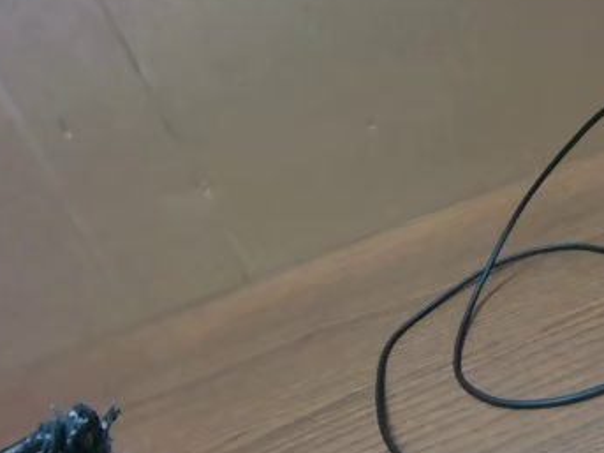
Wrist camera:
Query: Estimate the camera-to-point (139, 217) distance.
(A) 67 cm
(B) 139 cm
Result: (A) 67 cm
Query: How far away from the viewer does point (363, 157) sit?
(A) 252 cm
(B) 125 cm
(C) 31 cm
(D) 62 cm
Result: (D) 62 cm
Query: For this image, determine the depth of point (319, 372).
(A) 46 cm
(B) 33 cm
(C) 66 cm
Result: (A) 46 cm
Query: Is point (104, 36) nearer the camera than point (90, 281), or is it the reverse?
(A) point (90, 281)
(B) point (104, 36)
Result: (B) point (104, 36)
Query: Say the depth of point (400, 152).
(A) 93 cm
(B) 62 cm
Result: (B) 62 cm
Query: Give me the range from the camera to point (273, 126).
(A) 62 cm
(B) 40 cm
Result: (A) 62 cm
